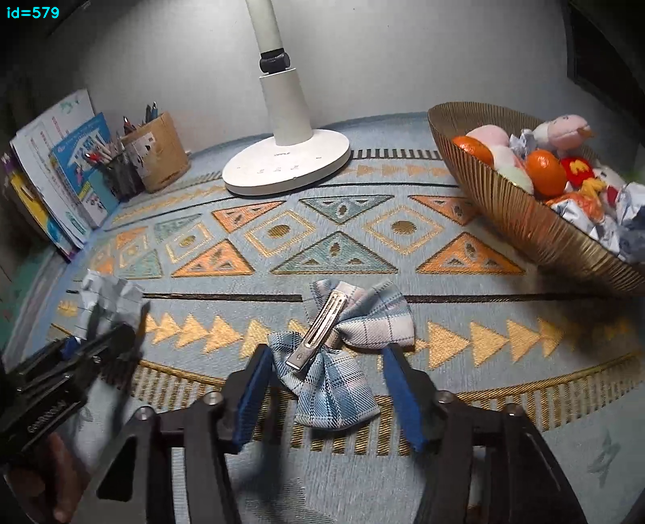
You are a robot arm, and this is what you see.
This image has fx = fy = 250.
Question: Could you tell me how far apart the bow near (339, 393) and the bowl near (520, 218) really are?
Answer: 0.127 meters

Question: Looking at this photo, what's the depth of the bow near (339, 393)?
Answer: 0.104 meters

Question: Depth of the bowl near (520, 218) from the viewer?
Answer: 0.096 meters

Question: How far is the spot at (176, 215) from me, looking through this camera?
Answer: 0.262 meters

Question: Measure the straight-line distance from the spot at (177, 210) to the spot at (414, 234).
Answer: 0.281 meters

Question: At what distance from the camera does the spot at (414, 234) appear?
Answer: 0.177 meters

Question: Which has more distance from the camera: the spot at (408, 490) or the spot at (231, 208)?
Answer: The spot at (231, 208)

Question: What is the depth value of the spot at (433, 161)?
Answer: 0.242 meters

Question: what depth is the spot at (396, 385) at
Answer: 0.095 meters

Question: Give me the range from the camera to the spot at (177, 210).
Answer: 0.270 meters

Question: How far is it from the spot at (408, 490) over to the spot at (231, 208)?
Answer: 0.275 meters

